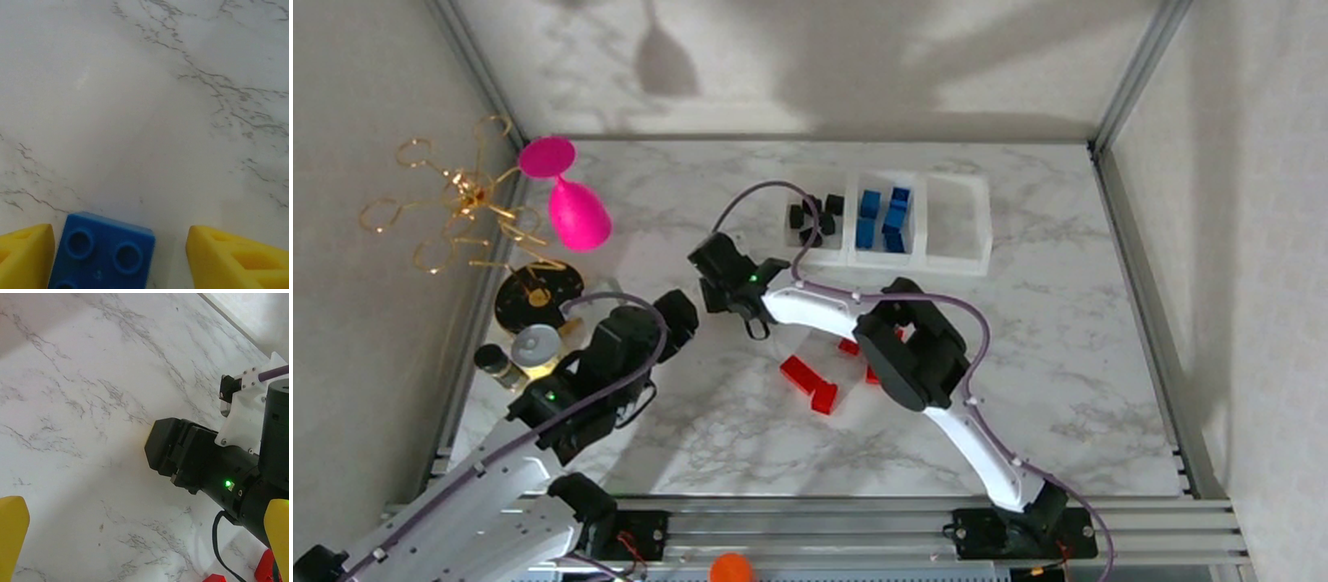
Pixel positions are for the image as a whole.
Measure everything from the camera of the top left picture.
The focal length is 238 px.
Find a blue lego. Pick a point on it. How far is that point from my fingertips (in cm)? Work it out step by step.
Where the fingertips would meet: pixel (122, 237), depth ~ 9.3 cm
Blue lego: pixel (99, 253), depth ~ 8.1 cm
Forward = object depth - fingertip depth = 8.1 - 9.3 = -1.2 cm
Right of the fingertips ~ -0.8 cm
Down from the fingertips ~ 0.0 cm
Distance = sqrt(forward**2 + right**2 + down**2) = sqrt((-1.2)**2 + (-0.8)**2 + 0.0**2) = 1.4 cm
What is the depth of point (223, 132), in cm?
10.3
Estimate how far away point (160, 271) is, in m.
0.093
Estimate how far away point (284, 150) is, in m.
0.099
